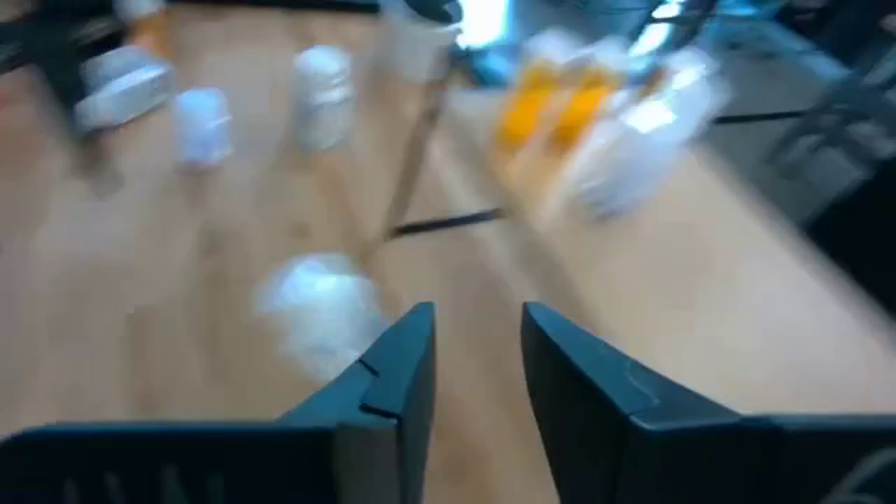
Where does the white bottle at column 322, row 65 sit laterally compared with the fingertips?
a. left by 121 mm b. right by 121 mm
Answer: a
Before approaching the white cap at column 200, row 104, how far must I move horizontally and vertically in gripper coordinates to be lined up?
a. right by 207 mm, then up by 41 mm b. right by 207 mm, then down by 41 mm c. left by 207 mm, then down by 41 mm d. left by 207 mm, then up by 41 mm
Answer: d
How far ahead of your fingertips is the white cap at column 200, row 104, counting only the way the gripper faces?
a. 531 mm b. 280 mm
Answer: b
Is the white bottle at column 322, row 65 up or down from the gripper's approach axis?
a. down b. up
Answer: b
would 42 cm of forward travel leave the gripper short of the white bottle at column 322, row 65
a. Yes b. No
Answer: b
